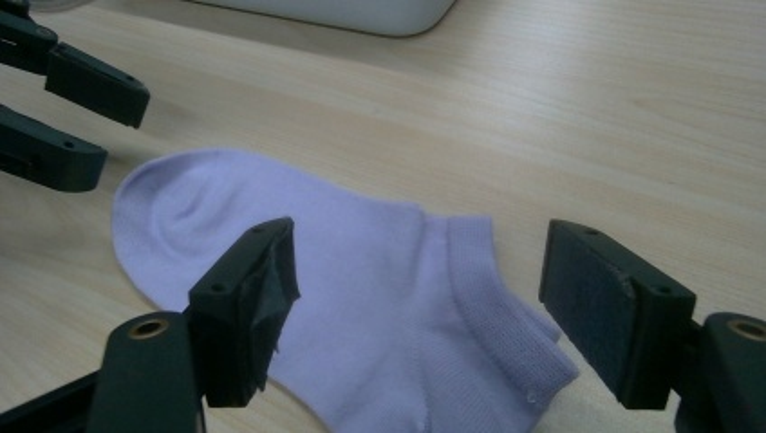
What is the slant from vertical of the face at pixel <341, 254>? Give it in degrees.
86 deg.
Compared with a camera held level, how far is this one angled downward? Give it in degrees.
54 deg.
